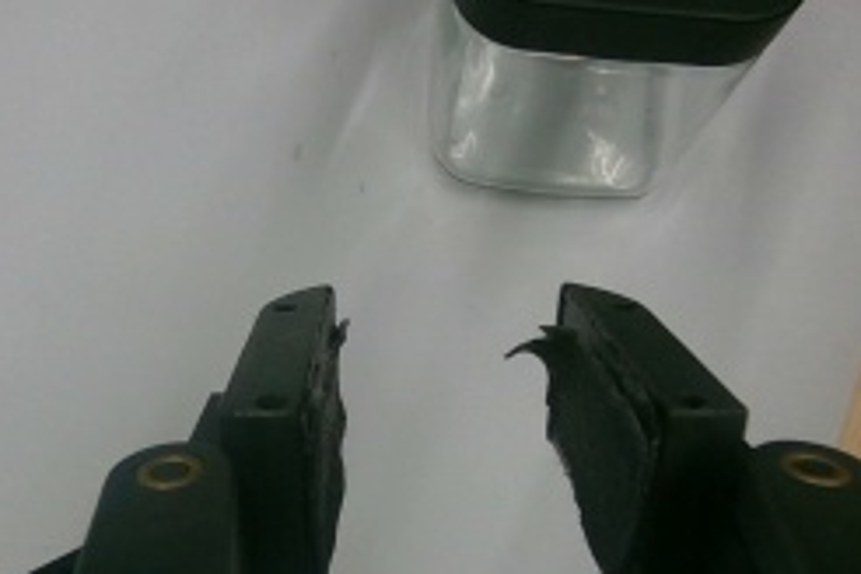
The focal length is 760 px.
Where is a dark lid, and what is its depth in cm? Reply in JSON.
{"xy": [544, 5], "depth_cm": 14.8}
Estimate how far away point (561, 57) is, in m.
0.158
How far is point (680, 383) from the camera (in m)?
0.081
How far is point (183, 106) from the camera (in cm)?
22.9
